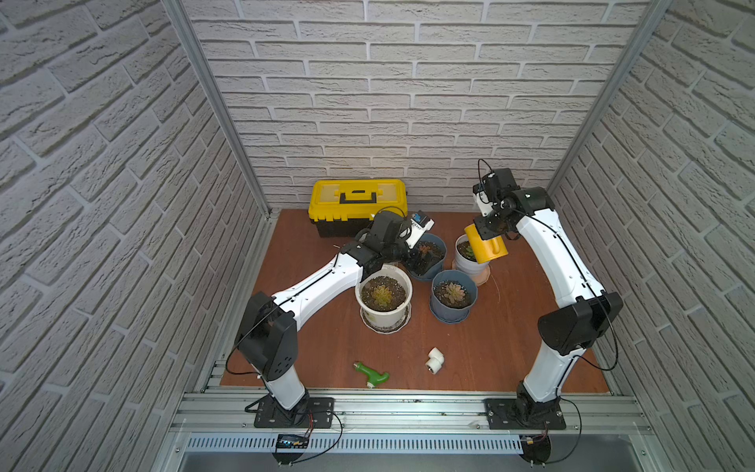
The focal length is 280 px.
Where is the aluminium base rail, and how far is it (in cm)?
(354, 413), 77.0 cm
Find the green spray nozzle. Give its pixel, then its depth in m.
(374, 378), 0.802 m
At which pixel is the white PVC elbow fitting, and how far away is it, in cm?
(436, 358), 82.0 cm
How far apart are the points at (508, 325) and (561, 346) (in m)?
0.434
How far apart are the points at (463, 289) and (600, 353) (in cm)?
47.9
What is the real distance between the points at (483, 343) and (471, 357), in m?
0.061
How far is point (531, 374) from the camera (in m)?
0.648
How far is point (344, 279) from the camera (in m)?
0.548
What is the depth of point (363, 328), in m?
0.893
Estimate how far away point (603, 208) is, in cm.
89.3
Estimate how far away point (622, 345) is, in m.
0.822
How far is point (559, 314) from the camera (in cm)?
48.8
